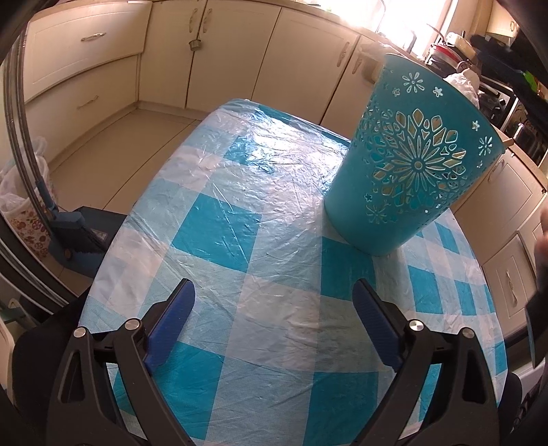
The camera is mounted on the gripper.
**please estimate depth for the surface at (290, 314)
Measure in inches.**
4.9 inches.

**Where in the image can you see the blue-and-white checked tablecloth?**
(239, 247)

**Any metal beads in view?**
No.

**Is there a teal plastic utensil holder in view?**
Yes.

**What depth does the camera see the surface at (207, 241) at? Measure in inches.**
5.5 inches.

